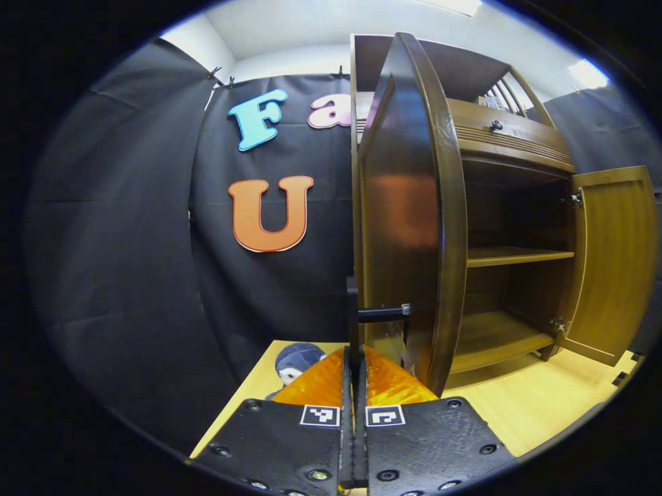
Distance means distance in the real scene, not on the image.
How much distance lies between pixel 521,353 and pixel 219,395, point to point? The distance separating pixel 521,353 and pixel 219,395 is roughly 38.9 inches.
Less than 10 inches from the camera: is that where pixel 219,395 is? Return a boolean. False
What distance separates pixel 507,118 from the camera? In this image, the depth of pixel 507,118 is roughly 10.5 inches.
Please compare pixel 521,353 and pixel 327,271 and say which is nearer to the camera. Between pixel 521,353 and pixel 327,271, the one that comes first in depth is pixel 521,353.
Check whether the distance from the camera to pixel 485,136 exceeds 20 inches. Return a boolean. False
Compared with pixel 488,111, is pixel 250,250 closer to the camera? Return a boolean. False
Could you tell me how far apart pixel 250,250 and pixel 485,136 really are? Pixel 485,136 lies at a distance from pixel 250,250 of about 29.3 inches.
